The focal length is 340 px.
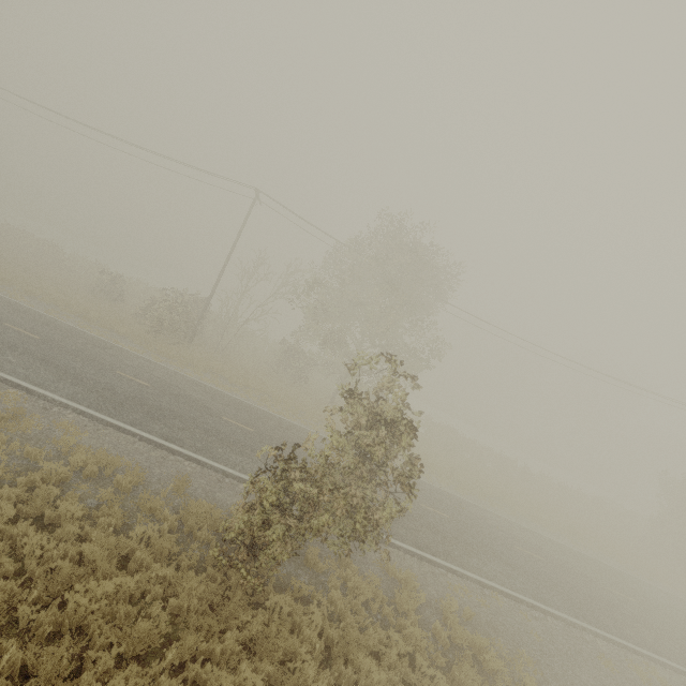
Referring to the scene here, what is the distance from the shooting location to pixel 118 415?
39.5 feet

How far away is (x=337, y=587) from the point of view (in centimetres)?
905

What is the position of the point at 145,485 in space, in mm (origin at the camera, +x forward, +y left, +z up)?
(9672, 5576, -4005)

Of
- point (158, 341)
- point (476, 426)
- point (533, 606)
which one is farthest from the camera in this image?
point (476, 426)

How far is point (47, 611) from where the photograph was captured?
18.6 feet

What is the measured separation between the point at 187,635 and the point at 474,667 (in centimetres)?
738

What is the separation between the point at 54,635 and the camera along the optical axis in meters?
5.71

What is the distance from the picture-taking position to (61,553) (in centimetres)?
679

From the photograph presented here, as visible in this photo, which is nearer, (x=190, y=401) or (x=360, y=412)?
(x=360, y=412)

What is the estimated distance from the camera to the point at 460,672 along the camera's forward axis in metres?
8.22

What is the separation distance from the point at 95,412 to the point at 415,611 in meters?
11.9

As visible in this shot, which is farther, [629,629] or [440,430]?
[440,430]

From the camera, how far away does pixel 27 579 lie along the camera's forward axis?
20.7ft

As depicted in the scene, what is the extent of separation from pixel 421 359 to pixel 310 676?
18.0 metres

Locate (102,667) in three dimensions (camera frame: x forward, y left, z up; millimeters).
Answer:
(5297, 3716, -5007)

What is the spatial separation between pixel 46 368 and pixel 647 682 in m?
23.6

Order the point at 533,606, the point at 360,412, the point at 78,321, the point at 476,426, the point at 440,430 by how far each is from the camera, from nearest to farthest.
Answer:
the point at 360,412 < the point at 533,606 < the point at 78,321 < the point at 440,430 < the point at 476,426

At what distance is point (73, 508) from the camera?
7410 millimetres

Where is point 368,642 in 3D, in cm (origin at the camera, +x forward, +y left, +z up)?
(802, -59, -700)

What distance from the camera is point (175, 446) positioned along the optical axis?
466 inches

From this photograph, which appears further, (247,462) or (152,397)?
(152,397)
